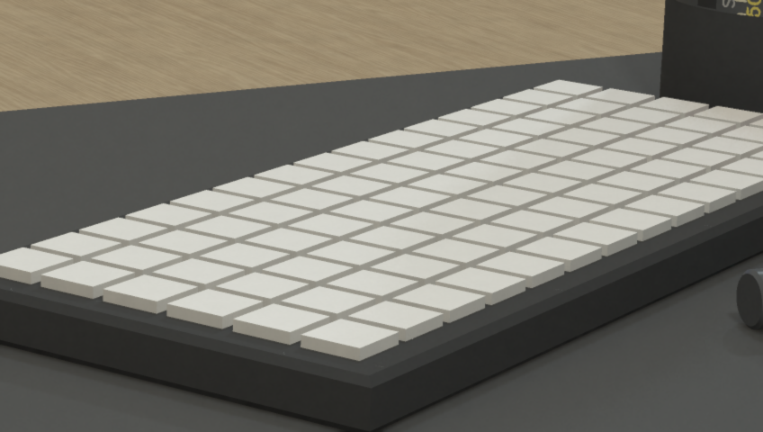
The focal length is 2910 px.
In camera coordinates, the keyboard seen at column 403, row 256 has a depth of 73 cm.
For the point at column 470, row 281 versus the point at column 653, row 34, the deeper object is the point at column 653, row 34.
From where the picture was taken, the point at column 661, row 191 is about 80 cm away.
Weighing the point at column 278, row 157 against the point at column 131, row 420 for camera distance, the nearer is the point at column 131, row 420.
